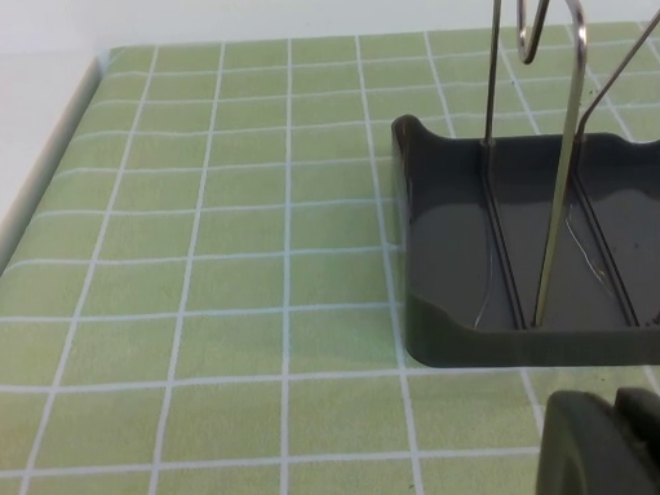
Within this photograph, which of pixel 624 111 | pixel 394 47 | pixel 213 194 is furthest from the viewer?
pixel 394 47

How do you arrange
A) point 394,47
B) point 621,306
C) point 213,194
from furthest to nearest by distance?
point 394,47
point 213,194
point 621,306

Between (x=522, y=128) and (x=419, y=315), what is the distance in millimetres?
190

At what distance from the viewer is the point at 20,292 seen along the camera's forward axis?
0.353m

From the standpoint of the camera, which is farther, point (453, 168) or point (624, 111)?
point (624, 111)

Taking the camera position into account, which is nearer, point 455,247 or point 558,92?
point 455,247

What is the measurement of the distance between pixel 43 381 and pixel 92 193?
13.1cm

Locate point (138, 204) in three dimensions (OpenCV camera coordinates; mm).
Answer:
(-99, -22, 404)

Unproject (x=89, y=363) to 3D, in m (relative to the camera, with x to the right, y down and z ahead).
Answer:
(-0.099, 0.048, 0.319)

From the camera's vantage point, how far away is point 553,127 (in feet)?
1.509

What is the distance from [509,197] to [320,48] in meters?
0.199

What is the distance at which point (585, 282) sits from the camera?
14.18 inches

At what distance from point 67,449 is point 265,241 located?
0.138 metres

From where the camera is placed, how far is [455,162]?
0.414 metres

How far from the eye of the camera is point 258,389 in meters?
0.308

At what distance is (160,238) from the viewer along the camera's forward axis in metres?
0.382

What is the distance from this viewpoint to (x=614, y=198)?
1.344ft

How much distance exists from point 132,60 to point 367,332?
29.9 centimetres

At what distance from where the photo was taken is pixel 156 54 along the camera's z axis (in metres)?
0.539

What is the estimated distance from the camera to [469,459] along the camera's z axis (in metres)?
0.284

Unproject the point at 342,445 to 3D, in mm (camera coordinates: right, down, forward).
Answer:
(5, 73, 288)

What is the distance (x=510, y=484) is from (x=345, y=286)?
116 mm

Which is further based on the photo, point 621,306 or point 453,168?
point 453,168
